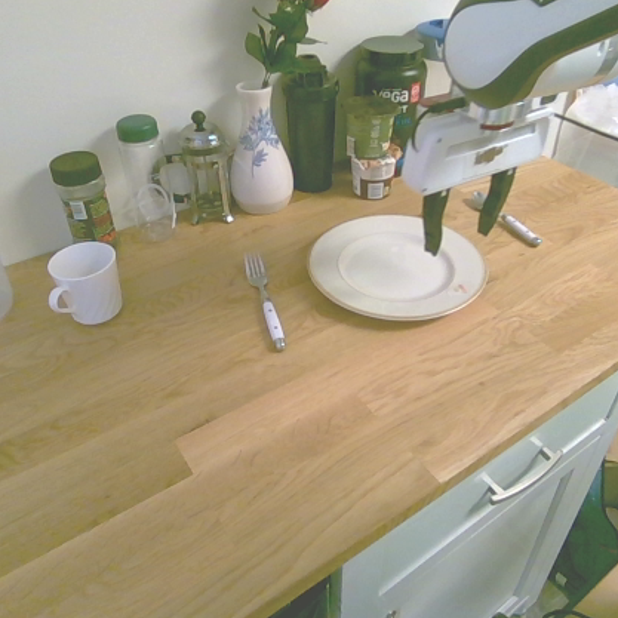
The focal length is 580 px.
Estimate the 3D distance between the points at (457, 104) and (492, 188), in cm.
15.2
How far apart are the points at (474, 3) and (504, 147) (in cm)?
23.7
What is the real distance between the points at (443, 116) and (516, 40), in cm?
17.5
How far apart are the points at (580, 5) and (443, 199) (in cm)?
29.3
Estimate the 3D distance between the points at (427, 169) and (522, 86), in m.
0.170
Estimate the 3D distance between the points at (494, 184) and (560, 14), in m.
0.324
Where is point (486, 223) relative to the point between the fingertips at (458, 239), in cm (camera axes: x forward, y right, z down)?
0.4, 3.7, -2.1
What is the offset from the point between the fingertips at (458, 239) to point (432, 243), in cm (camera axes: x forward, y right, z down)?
-2.9, -4.0, 0.7
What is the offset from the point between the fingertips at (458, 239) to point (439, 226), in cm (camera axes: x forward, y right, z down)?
-5.3, -3.6, -1.3
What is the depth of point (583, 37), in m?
0.405
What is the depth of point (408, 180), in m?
0.639
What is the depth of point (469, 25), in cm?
46.5
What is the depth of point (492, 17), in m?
0.449
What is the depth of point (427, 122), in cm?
60.6
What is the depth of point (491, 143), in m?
0.657
